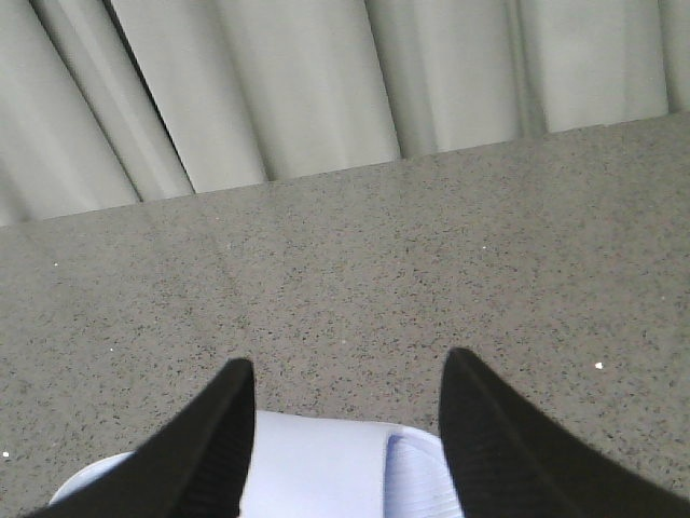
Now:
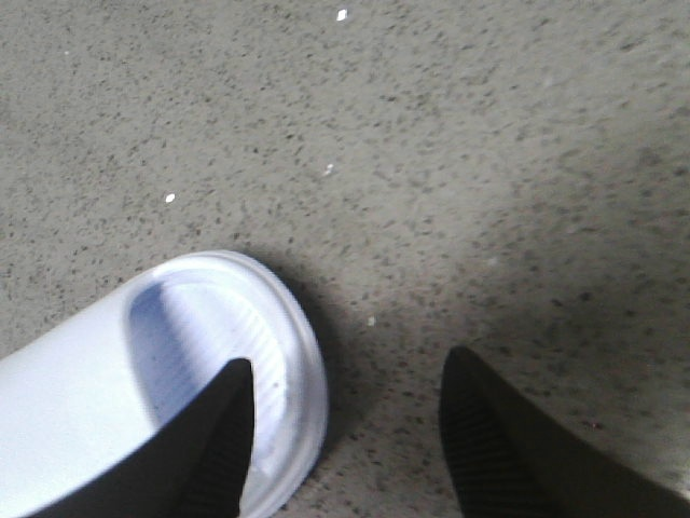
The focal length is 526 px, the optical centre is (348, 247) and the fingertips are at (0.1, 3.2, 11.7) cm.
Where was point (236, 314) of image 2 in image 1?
[443, 488]
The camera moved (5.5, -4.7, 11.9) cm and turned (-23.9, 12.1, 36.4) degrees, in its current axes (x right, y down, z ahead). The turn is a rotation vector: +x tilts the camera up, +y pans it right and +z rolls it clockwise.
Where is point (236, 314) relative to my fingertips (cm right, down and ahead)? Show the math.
Match in image 1: (443, 488)
Lens distortion: small
Without the rotation = (443, 488) rotated by (23.9, -12.1, -36.4) degrees = (381, 204)
Parallax in x = 381 - 236 = 145 px
Pixels from centre = 381 - 348 = 33 px
Depth = (focal length * move right - pixels from centre * move ahead) / parallax = (526 * 5.5 - 33 * 11.9) / 145 = (2893 - 392.7) / 145 = 2500.3 / 145 = 17.2 cm
Right of the camera = (x - centre x) * depth / focal length = (236 - 348) * 17.2 / 526 = -3.7 cm
Down from the camera = (y - centre y) * depth / focal length = (314 - 247) * 17.2 / 526 = 2.2 cm
From the fingertips = (right, down, depth) - fingertips = (-3.7, 2.2, 17.2) - (0.1, 3.2, 11.7) = (-3.8, -1.0, 5.5) cm
Between the fingers? no
